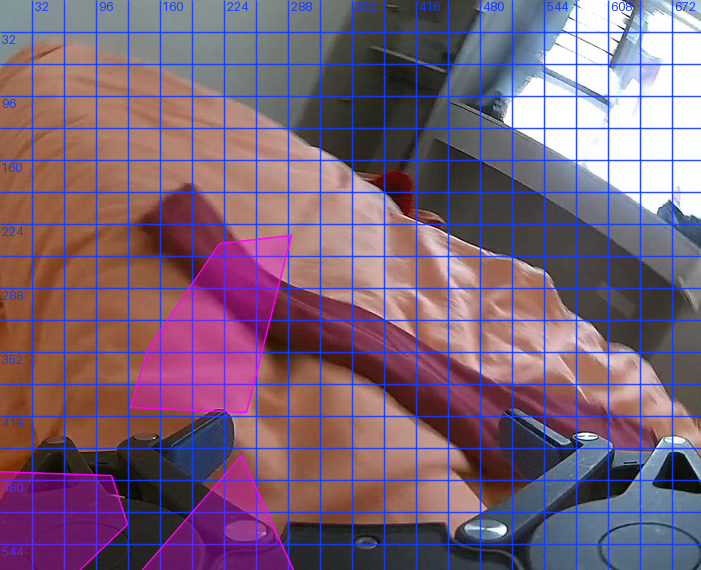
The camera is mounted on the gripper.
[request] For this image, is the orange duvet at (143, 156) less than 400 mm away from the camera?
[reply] yes
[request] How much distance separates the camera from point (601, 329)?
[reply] Close to 1995 mm.
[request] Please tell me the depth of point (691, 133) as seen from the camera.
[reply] 1732 mm or so.
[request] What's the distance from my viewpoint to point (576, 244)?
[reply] Depth: 2002 mm.
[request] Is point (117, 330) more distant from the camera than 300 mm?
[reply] no
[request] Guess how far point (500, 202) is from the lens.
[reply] Maybe 2170 mm.
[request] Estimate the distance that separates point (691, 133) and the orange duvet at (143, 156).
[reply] Close to 2794 mm.
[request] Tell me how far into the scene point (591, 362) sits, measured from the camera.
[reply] The camera is 499 mm from point (591, 362).
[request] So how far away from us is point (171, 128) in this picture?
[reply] Depth: 411 mm.
